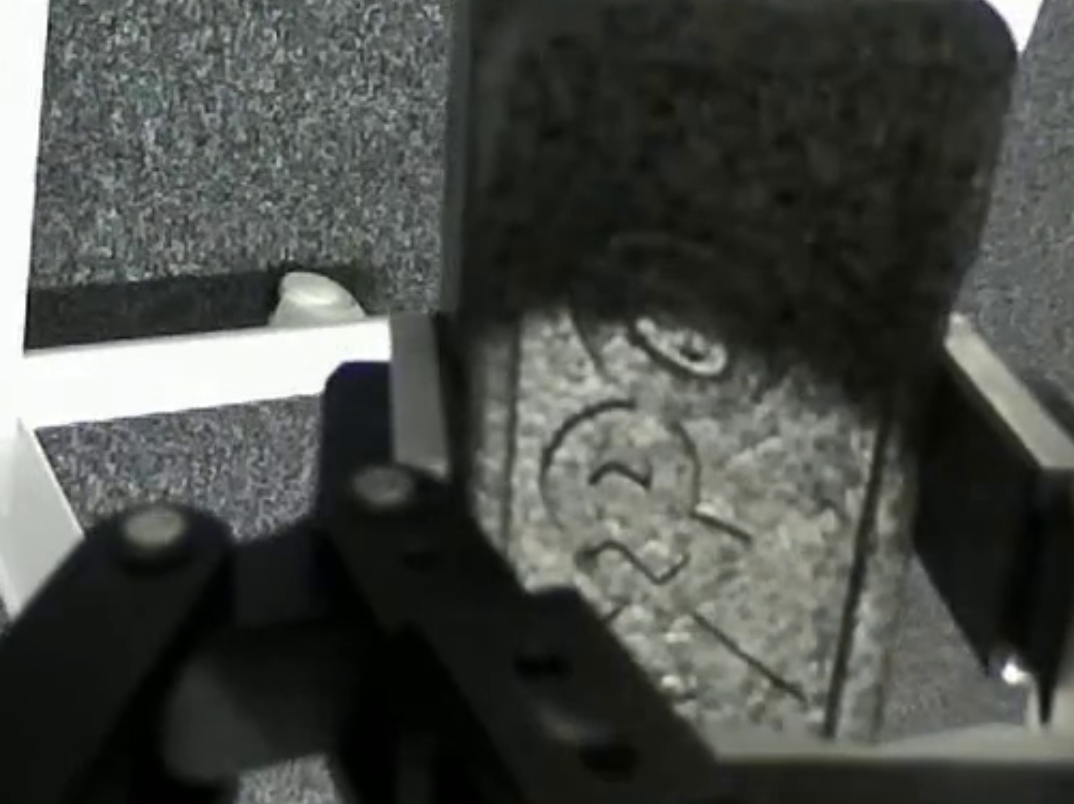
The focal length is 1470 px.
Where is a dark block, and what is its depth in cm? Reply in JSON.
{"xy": [717, 161], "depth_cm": 14.0}
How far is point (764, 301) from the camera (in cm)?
14.4
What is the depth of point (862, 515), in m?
0.151
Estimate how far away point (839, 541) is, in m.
0.152
